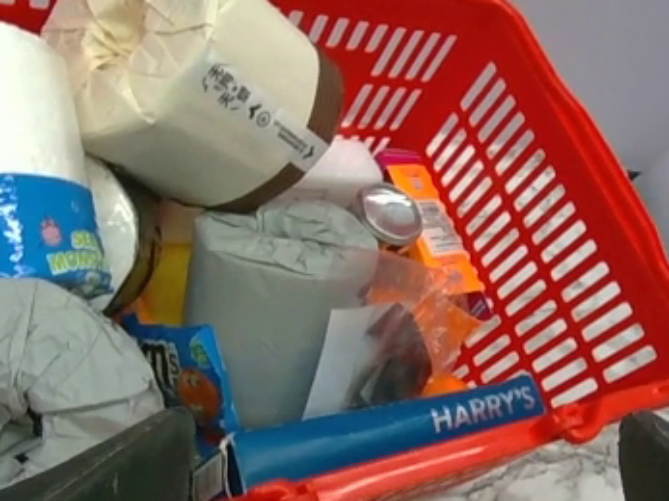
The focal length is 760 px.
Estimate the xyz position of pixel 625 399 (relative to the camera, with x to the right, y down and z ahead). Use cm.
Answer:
(14.5, 7.4, 35.8)

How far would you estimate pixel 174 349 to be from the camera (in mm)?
412

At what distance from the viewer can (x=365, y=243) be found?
0.439 m

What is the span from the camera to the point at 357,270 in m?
0.420

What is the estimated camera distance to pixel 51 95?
1.113 ft

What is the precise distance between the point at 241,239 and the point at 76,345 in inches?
6.19

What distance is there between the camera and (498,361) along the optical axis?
0.543 meters

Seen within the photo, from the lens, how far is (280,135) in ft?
1.352

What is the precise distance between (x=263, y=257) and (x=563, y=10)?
487mm

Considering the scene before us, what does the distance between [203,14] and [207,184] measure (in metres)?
0.094

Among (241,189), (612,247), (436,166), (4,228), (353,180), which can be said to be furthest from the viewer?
(436,166)

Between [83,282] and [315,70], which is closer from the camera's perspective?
[83,282]

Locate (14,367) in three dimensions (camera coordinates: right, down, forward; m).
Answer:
(-0.105, 0.039, 0.261)

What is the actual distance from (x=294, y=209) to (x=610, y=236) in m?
0.200

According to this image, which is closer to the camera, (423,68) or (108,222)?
(108,222)

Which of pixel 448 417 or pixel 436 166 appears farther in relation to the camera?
pixel 436 166

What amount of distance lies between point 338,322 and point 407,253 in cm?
16.3

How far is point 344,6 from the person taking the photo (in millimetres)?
498

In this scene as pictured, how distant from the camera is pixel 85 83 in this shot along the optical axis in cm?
38.8

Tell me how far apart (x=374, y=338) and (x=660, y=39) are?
0.557 meters

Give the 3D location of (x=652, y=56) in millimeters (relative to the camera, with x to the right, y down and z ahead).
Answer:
(351, -215, 819)

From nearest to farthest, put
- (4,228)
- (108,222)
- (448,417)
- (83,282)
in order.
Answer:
(4,228) → (83,282) → (448,417) → (108,222)

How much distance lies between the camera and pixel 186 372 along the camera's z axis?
15.94 inches
